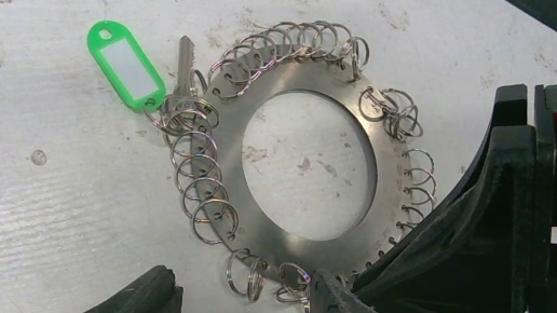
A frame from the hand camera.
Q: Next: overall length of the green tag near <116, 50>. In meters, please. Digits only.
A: 0.048
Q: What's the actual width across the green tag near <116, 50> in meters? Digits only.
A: 0.021
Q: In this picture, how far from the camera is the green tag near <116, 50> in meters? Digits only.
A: 0.224
